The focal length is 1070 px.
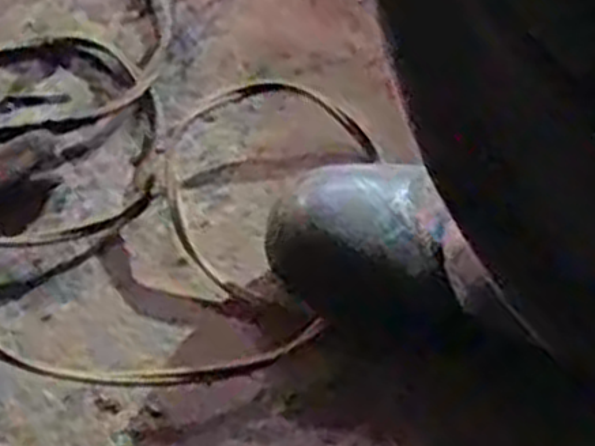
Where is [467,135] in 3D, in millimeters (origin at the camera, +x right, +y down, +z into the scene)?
(60, -31, 380)

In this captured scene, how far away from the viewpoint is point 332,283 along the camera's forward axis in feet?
1.909

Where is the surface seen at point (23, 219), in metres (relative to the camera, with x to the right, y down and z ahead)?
(-0.161, -0.002, 0.630)

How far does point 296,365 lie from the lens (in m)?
0.580

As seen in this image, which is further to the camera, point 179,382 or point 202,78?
point 202,78

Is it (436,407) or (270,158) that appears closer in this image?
(436,407)

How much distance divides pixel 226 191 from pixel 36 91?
5.65 inches

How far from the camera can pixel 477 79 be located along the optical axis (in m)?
0.367

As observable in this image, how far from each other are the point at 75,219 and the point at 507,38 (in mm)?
344

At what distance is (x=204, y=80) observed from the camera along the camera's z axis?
69.7 centimetres

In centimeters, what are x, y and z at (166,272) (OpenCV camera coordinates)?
(-7.6, 2.9, 62.0)

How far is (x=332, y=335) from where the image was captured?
1.917 ft

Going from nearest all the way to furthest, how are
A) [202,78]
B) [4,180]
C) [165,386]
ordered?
[165,386], [4,180], [202,78]

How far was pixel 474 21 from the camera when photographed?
356mm

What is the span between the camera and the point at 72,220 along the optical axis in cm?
63.3

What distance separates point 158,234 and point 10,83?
15.0 cm

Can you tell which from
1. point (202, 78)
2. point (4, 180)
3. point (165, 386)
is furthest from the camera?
point (202, 78)

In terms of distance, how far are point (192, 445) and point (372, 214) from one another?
0.156 metres

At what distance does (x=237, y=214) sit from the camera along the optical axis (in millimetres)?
641

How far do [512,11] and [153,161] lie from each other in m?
0.341

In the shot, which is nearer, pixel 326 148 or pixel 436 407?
pixel 436 407

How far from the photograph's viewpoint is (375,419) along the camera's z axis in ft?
1.891

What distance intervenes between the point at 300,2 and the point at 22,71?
0.193m
